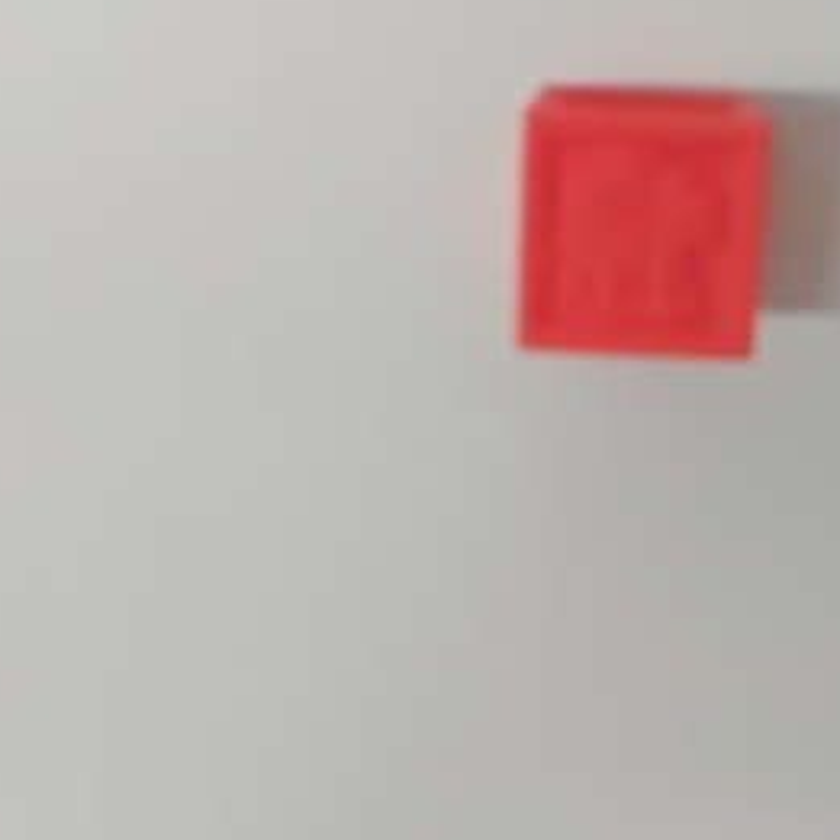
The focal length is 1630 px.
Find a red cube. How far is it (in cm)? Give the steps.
Position in the image: (642, 178)
Edge pixels: (526, 216), (761, 228)
Span in pixels = √((761 - 526)² + (228 - 216)²) = 235 px
True span ≈ 5.1 cm
Distance from the camera = focal length × true span / span in pixels = 1630 × 5.1 / 235 = 35.4 cm
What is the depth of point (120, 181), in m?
0.41
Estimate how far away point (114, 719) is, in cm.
44.5
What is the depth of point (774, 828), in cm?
45.3
